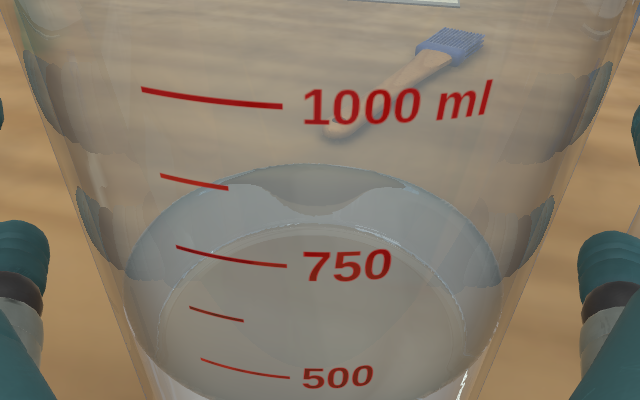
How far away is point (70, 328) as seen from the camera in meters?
0.195

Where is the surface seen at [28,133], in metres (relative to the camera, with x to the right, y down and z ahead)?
(-0.165, -0.038, 0.313)

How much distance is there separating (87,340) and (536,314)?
0.162 metres

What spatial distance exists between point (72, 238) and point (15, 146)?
0.099 meters

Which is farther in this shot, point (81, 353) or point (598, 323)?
point (81, 353)

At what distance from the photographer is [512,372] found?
7.22 inches

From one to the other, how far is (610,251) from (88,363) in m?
0.159

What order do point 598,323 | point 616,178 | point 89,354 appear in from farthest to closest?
point 616,178, point 89,354, point 598,323

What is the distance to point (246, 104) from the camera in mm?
65

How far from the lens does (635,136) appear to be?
11.0 centimetres

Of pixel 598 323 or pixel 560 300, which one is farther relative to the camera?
pixel 560 300

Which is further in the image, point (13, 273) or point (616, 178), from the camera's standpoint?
point (616, 178)

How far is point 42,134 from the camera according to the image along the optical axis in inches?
12.29

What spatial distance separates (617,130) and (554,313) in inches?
7.01

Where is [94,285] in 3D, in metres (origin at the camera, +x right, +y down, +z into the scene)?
(-0.087, 0.033, 0.213)

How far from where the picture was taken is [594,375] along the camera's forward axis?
55mm

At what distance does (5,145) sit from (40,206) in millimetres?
71

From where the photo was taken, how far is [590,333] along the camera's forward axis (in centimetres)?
11.0

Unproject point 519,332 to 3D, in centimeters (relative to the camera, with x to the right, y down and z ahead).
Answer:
(7.2, 4.8, 19.8)

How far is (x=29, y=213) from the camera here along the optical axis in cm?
25.0

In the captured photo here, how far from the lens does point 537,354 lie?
7.48 inches

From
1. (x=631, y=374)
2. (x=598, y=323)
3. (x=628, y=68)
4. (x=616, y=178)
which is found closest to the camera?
(x=631, y=374)
